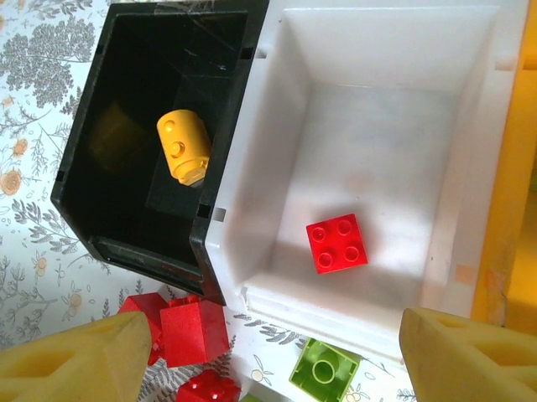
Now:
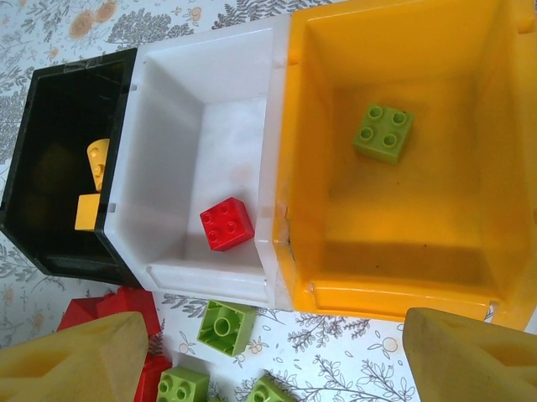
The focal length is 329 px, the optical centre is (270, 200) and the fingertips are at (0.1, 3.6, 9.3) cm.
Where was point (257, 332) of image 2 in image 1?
[357, 379]
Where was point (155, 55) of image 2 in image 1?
[295, 14]
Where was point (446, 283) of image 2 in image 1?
out of view
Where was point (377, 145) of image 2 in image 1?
out of view
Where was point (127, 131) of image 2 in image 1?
[248, 114]
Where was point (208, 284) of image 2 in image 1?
[318, 322]
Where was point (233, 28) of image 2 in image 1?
out of view
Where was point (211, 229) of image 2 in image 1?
[323, 250]
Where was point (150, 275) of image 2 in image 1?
[244, 298]
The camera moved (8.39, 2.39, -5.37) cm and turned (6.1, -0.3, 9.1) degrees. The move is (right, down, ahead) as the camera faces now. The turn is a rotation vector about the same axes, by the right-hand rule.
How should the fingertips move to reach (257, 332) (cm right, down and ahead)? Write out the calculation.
Same point in image 1: (357, 379)
Lens distortion: small
Corrected for the turn = (357, 379) rotated by (-6.1, 0.3, -9.1) degrees = (397, 410)
Parallax in x = 397 - 257 = 140 px
Pixels from centre = 397 - 270 = 127 px
Depth = (focal length * move right - pixels from centre * move ahead) / parallax = (329 * 8.39 - 127 * (-5.37)) / 140 = (2760.31 - (-681.99)) / 140 = 3442.3 / 140 = 24.6 cm
Right of the camera = (x - centre x) * depth / focal length = (257 - 270) * 24.6 / 329 = -1.0 cm
Down from the camera = (y - centre y) * depth / focal length = (332 - 200) * 24.6 / 329 = 9.9 cm
Offset = (right, down, depth) - fingertips = (-1.0, 9.9, 24.6) - (0.1, 3.6, 9.3) = (-1.1, 6.3, 15.3) cm
Would closing now pinch that exact spot? no
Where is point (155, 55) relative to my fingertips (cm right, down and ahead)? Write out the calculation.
Same point in image 1: (295, 14)
Lens distortion: small
Corrected for the turn = (295, 14) rotated by (-6.1, 0.3, -9.1) degrees = (270, 56)
Parallax in x = 270 - 155 = 115 px
Pixels from centre = 270 - 270 = 0 px
Depth = (focal length * move right - pixels from centre * move ahead) / parallax = (329 * 8.39 - 0 * (-5.37)) / 115 = (2760.31 - 0) / 115 = 2760.31 / 115 = 24.0 cm
Right of the camera ≈ -8.5 cm
Down from the camera ≈ -10.7 cm
Offset = (right, down, depth) - fingertips = (-8.5, -10.7, 24.0) - (0.1, 3.6, 9.3) = (-8.6, -14.3, 14.7) cm
Would closing now pinch that exact spot? no
